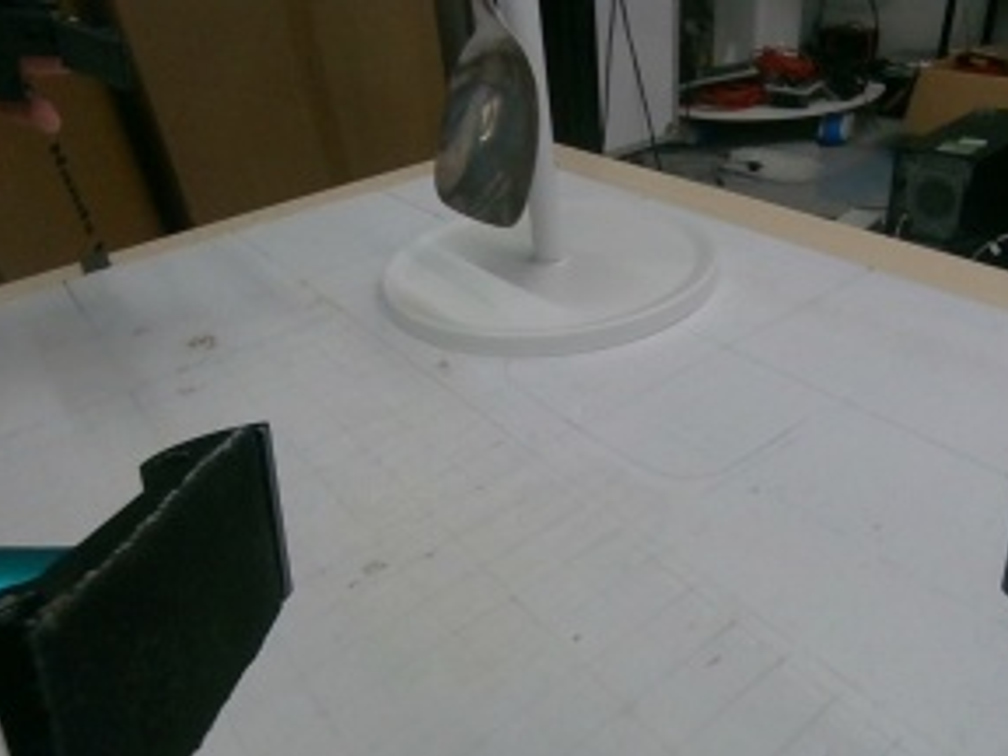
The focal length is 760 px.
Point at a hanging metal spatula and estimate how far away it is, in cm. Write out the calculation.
Location: (491, 117)
Edge pixels: (445, 107), (539, 119)
Size in pixels = √((539 − 445)² + (119 − 107)²) = 95 px
True size ≈ 4.8 cm
Depth = focal length × true size / size in pixels = 760 × 4.8 / 95 = 38.4 cm
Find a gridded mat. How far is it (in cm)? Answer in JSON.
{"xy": [575, 579], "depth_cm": 26.7}
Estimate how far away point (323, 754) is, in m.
0.220
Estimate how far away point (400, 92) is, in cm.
224.0
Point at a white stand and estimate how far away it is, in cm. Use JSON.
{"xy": [558, 285], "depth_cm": 44.3}
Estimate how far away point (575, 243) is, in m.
0.491
